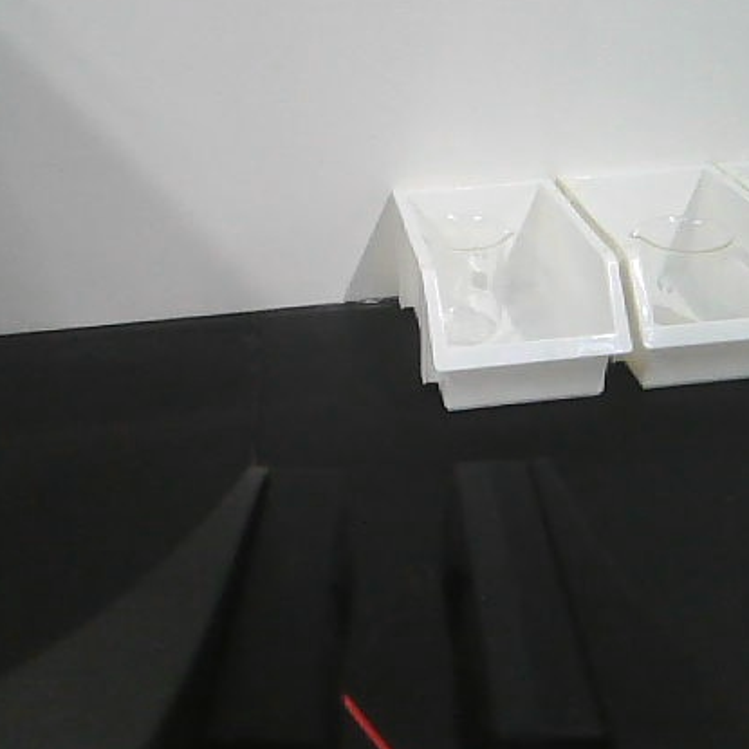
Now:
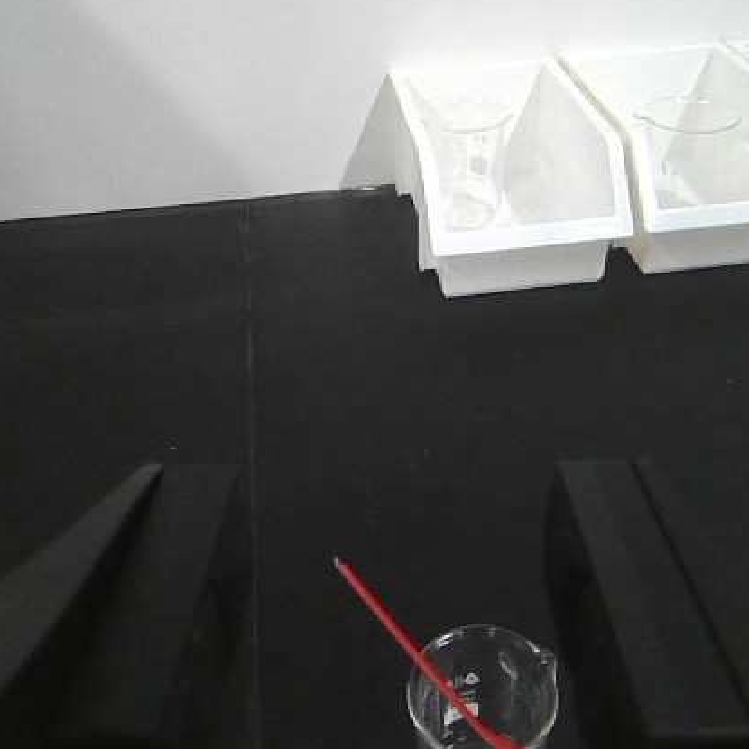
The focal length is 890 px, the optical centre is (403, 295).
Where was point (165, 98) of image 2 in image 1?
[176, 215]
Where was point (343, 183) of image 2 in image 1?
[347, 296]
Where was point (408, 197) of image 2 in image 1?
[411, 310]
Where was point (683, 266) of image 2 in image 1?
[682, 381]
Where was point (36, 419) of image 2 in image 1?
[38, 535]
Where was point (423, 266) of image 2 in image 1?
[425, 379]
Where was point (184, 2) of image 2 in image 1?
[199, 127]
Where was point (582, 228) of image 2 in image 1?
[581, 344]
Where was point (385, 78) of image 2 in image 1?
[388, 197]
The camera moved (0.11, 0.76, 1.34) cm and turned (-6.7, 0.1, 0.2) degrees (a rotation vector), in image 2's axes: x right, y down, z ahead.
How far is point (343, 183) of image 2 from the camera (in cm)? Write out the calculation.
Same point in image 1: (347, 296)
Lens distortion: small
With the camera's turn undone = (347, 296) rotated by (6.7, -0.1, -0.2) degrees = (345, 192)
Shift in y = 192 - 183 = 9 px, too small to triangulate
Estimated depth ≈ 85.8 cm
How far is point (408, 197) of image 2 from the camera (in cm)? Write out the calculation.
Same point in image 1: (411, 310)
Lens distortion: small
With the camera's turn undone = (411, 310) rotated by (6.7, -0.1, -0.2) degrees = (409, 206)
Shift in y = 206 - 197 = 9 px, too small to triangulate
Estimated depth ≈ 83.6 cm
